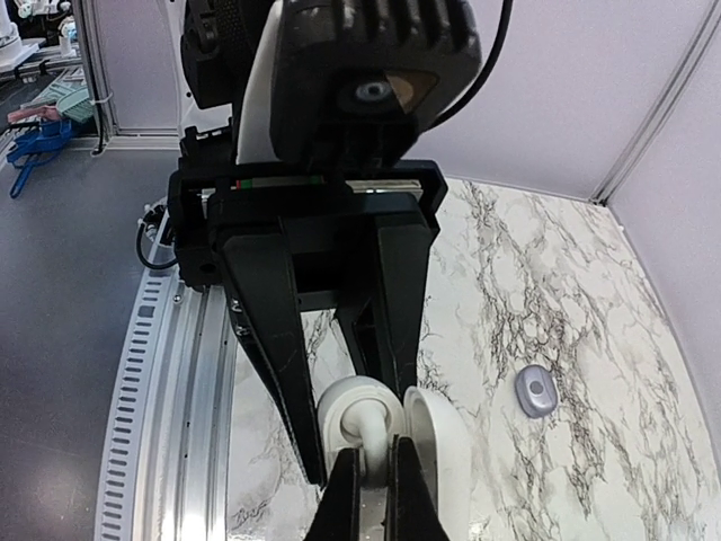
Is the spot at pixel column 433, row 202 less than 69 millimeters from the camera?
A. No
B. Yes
A. No

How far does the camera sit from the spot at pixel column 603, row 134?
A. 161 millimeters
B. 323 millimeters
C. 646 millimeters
C. 646 millimeters

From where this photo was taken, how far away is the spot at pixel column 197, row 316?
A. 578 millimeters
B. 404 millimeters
B. 404 millimeters

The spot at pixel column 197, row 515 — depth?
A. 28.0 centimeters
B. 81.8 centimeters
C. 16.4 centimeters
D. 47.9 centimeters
A. 28.0 centimeters

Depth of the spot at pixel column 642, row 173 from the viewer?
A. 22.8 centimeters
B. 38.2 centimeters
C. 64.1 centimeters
C. 64.1 centimeters

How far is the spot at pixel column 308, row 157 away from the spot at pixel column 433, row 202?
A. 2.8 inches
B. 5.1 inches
A. 2.8 inches

